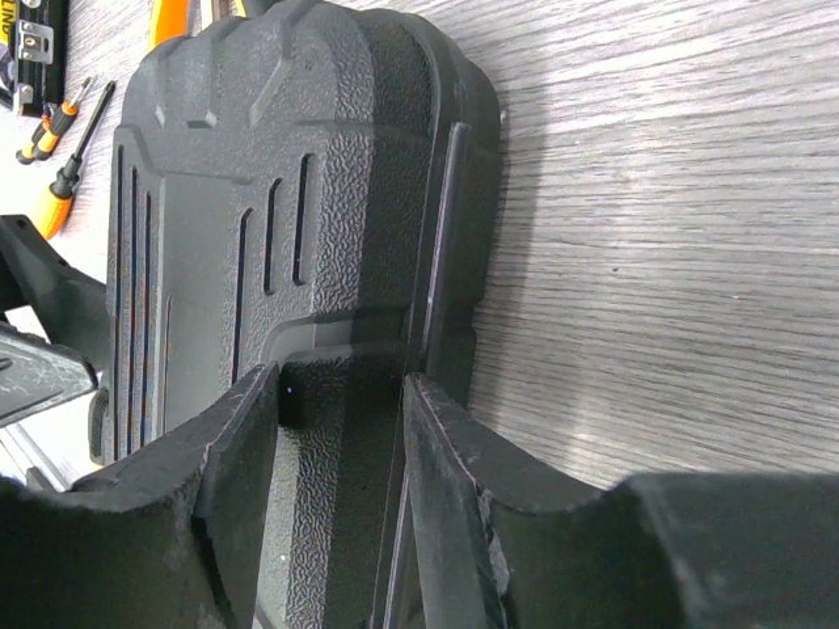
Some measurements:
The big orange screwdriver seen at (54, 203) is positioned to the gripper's left.
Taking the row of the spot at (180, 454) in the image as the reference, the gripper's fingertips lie above it.
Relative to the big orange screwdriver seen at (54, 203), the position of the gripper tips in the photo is lower.
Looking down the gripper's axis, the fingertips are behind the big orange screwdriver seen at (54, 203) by 28.7 centimetres.
